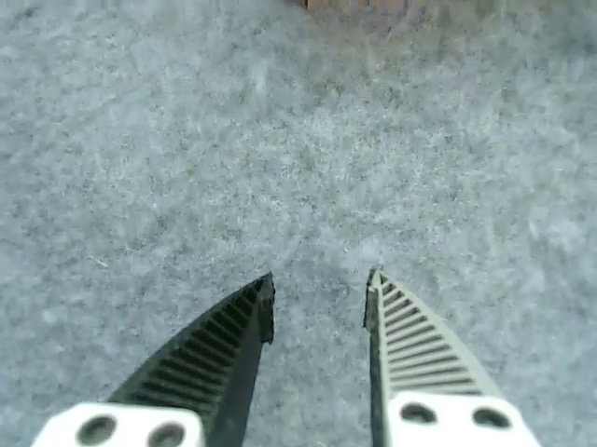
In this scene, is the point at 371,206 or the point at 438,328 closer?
the point at 438,328

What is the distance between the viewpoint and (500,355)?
0.13 m

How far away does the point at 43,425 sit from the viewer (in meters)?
0.14

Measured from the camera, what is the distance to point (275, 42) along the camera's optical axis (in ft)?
0.49

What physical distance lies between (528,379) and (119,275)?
13.5 cm

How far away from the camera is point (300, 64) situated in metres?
0.15

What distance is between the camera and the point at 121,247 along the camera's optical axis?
14.2 cm

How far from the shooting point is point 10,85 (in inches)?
5.94

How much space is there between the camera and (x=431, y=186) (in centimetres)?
14.0

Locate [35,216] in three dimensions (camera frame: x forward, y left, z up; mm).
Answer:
(144, 90, 2)

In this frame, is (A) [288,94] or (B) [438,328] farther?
(A) [288,94]

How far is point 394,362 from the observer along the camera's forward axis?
90 mm

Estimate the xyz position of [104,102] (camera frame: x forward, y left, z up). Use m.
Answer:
(0.148, 0.068, 0.042)

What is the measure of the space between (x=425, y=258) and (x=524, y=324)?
0.04m

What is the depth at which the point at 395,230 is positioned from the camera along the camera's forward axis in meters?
0.14

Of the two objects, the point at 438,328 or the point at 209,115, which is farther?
the point at 209,115

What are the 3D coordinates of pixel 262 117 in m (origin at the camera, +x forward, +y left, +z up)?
(0.145, 0.013, 0.037)

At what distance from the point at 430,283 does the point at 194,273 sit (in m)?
0.08

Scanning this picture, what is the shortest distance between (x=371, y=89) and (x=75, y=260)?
0.12 m

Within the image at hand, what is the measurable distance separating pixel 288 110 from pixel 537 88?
0.09 meters

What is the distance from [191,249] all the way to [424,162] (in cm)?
8.3
